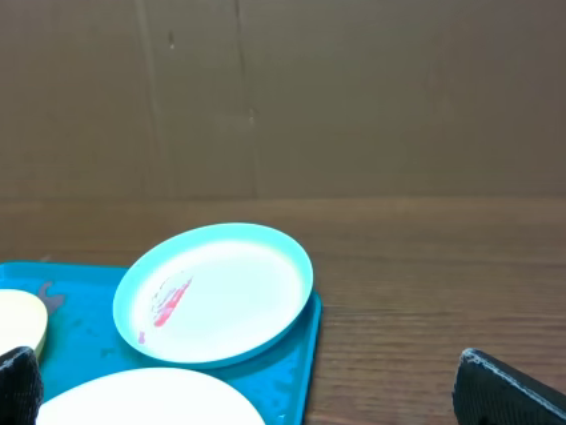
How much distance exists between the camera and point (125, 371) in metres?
0.343

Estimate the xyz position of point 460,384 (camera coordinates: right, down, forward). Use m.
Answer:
(0.038, 0.037, 0.096)

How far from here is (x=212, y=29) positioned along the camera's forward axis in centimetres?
57.2

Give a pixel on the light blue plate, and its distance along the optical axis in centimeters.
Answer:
[216,295], 41.3 centimeters

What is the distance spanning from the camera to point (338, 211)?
597 mm

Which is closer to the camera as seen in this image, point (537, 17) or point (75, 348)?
point (75, 348)

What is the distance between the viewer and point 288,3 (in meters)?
0.545

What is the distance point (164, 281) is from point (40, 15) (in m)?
0.461

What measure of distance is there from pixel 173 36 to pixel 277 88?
16.1 centimetres

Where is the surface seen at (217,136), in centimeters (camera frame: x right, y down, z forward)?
(-9.7, -11.2, 63.2)

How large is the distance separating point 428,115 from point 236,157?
0.268m

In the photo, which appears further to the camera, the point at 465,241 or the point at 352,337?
the point at 465,241

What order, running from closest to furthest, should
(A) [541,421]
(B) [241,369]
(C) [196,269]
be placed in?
1. (A) [541,421]
2. (B) [241,369]
3. (C) [196,269]

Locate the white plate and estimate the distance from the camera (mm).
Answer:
(149, 412), 297 mm

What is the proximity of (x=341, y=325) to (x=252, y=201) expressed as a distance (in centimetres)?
30.8

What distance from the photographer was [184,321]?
0.385 meters

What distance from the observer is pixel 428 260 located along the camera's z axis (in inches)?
18.45

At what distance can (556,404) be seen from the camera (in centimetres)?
7.0

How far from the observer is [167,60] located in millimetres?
599
